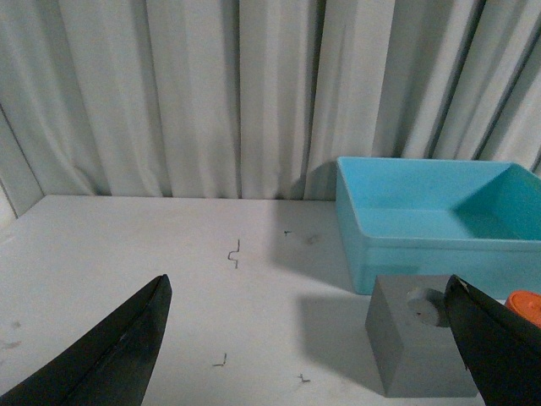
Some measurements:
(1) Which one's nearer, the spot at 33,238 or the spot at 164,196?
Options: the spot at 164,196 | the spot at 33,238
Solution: the spot at 33,238
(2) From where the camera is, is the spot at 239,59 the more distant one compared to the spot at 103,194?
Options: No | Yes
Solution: No
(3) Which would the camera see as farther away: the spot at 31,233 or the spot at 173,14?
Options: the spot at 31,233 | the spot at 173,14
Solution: the spot at 31,233
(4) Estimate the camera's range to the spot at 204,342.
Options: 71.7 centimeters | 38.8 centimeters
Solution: 38.8 centimeters
